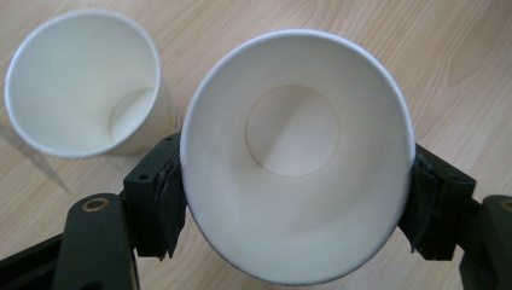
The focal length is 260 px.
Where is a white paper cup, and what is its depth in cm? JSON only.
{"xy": [297, 137], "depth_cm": 12.6}
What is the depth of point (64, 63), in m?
0.142
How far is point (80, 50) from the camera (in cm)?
14.2
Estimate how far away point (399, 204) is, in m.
0.081
